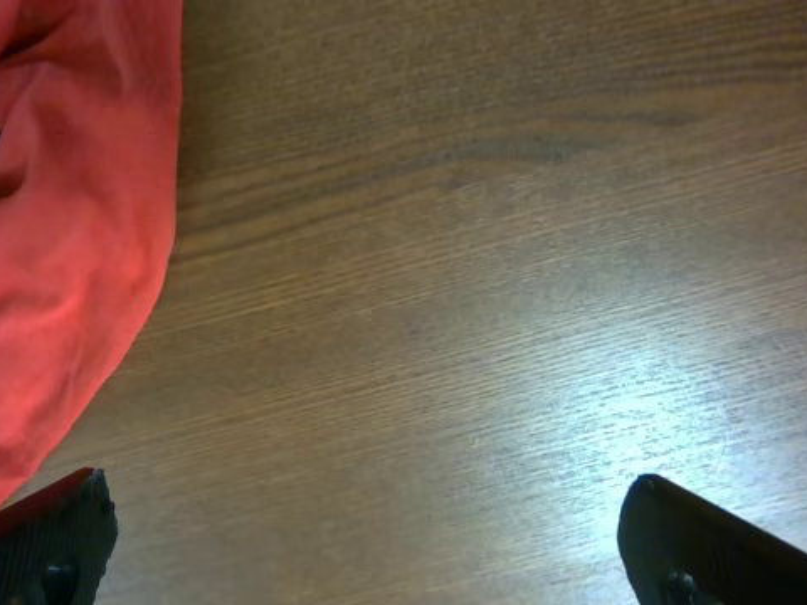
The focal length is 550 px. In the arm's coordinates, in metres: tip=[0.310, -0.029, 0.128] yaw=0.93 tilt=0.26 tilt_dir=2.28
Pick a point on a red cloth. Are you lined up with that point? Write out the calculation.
Red cloth: at (7, 98)
Going straight down, the gripper lands at: (350, 324)
Offset right in the picture ≈ -0.129 m
Offset up in the picture ≈ 0.090 m
Picture right, in the arm's axes = (cos(yaw), sin(yaw)) = (cos(0.93), sin(0.93)) = (0.598, 0.802)
Picture up, in the arm's axes = (-sin(yaw), cos(yaw)) = (-0.802, 0.598)
Move = offset right × picture right + offset up × picture up = -0.129 × (0.598, 0.802) + 0.090 × (-0.802, 0.598) = (-0.149, -0.050) m
Target = tip + move = (0.310, -0.029) + (-0.149, -0.050) = (0.161, -0.079) m
Length of the move = √((-0.149)² + (-0.050)²) = 0.157 m
Lined up (within 0.02 m)? 0.157 ≥ 0.02, so no
